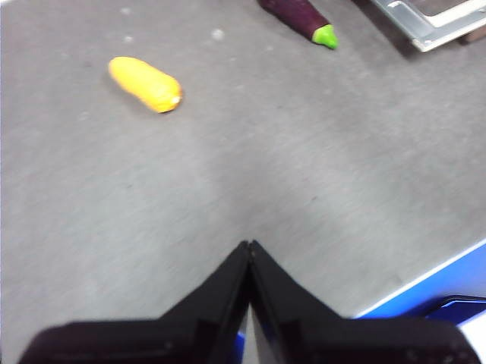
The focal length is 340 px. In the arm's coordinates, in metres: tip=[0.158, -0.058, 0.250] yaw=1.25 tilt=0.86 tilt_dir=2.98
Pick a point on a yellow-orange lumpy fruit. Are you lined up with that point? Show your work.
Yellow-orange lumpy fruit: at (145, 84)
Going straight down, the gripper lands at: (297, 328)
Error right in the image ≈ -0.173 m
Error up in the image ≈ 0.296 m
Image right, in the arm's axes = (cos(yaw), sin(yaw)) = (cos(1.25), sin(1.25)) = (0.315, 0.949)
Image up, in the arm's axes = (-sin(yaw), cos(yaw)) = (-0.949, 0.315)
Move = error right × image right + error up × image up = -0.173 × (0.315, 0.949) + 0.296 × (-0.949, 0.315) = (-0.335, -0.071) m
Goal = tip + move = (0.158, -0.058) + (-0.335, -0.071) = (-0.177, -0.129) m
Distance to move = √((-0.335)² + (-0.071)²) = 0.342 m
Lined up (within 0.02 m)? 0.342 ≥ 0.02, so no
